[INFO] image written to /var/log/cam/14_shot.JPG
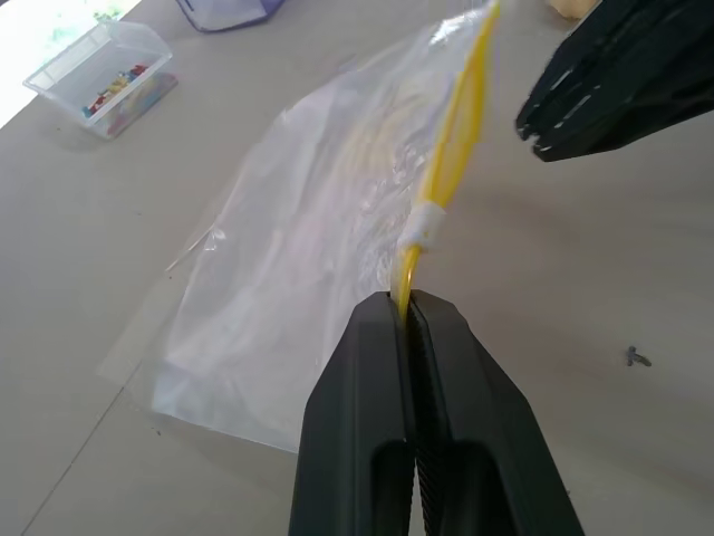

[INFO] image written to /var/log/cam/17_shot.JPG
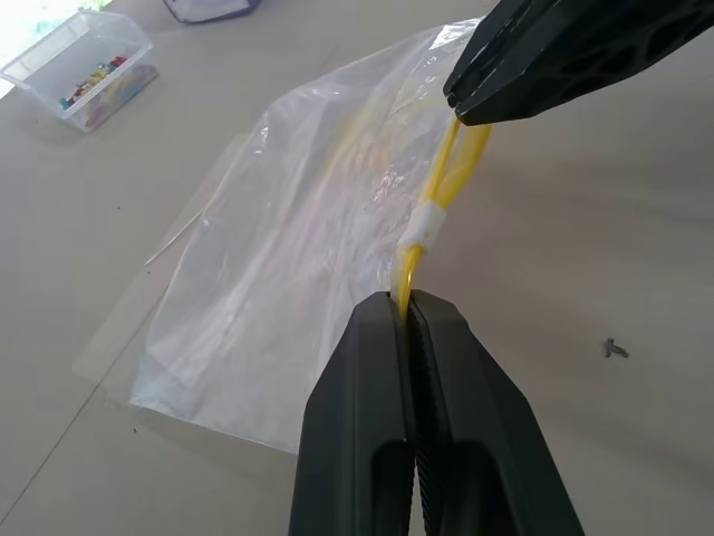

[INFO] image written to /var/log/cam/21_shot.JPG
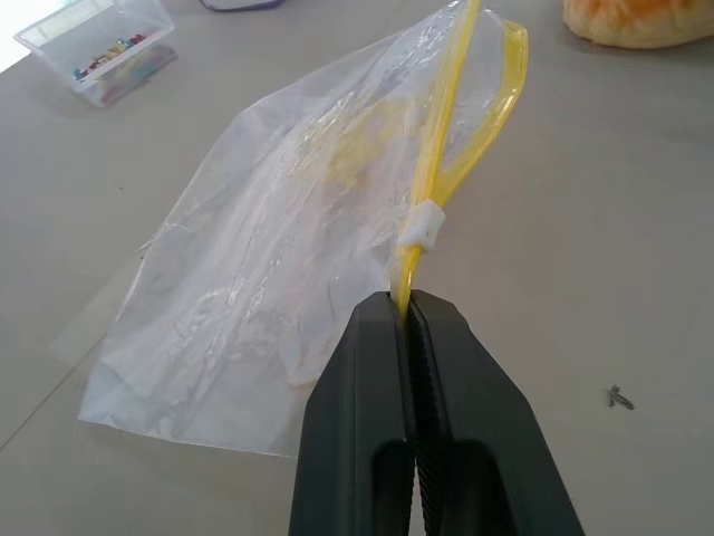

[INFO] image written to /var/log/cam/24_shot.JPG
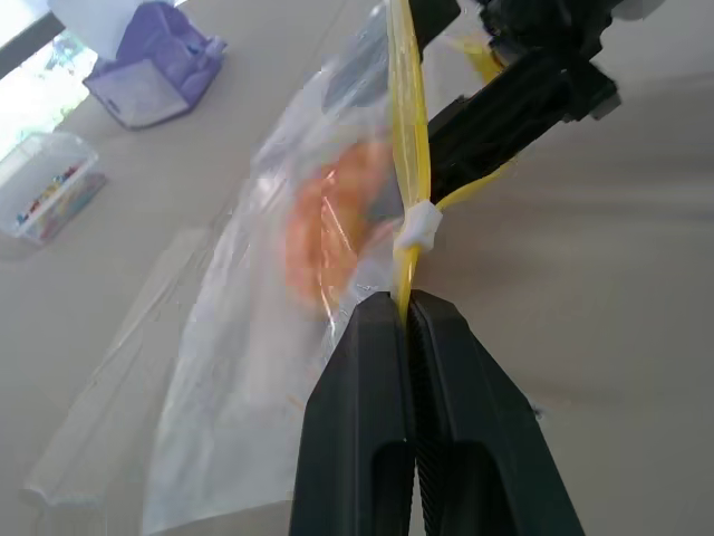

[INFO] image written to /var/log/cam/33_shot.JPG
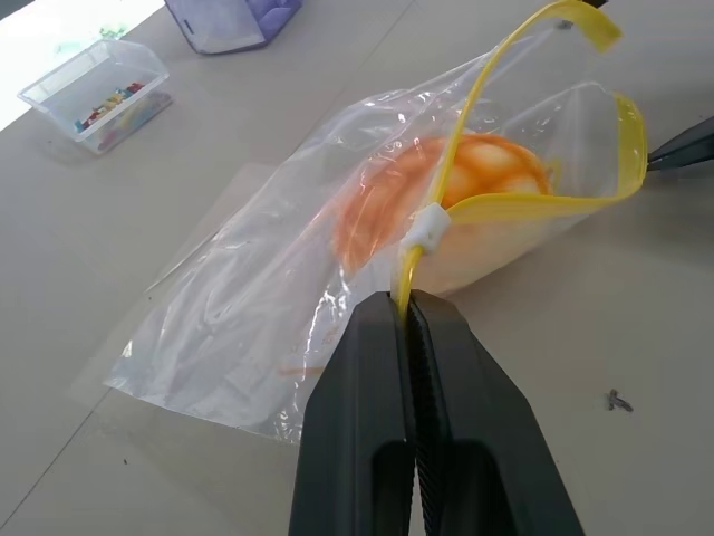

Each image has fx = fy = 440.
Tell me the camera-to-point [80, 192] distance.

14 inches

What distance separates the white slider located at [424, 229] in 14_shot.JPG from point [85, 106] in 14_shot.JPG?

16 inches

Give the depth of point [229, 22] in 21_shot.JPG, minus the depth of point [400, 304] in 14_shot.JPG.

12 inches

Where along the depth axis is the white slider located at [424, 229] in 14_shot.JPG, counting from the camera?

4 inches

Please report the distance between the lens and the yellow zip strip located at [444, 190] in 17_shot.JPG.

5 inches

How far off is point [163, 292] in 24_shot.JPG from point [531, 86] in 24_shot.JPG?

9 inches

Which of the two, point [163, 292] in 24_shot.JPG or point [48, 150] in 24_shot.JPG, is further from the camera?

Point [48, 150] in 24_shot.JPG

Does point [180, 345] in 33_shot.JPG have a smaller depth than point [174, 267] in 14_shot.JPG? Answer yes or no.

Yes

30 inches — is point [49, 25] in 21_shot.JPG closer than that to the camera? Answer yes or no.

Yes

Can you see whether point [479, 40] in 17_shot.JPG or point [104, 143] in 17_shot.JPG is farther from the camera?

Point [104, 143] in 17_shot.JPG

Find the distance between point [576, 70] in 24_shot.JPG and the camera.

5 inches

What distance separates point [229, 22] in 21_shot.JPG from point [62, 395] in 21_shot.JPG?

14 inches

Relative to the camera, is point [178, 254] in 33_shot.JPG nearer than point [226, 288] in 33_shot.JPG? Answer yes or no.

No

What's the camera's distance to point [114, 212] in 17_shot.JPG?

11 inches

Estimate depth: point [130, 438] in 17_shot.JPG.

7 inches

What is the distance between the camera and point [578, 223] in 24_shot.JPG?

7 inches

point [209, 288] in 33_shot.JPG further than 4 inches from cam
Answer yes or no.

Yes

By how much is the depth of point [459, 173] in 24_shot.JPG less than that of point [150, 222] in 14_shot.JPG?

5 inches

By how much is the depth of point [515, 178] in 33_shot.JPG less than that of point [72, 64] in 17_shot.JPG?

9 inches

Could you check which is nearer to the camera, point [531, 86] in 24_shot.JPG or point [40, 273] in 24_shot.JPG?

Point [531, 86] in 24_shot.JPG

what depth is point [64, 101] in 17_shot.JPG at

15 inches

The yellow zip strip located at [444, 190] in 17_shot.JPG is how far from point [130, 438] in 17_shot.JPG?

7 inches

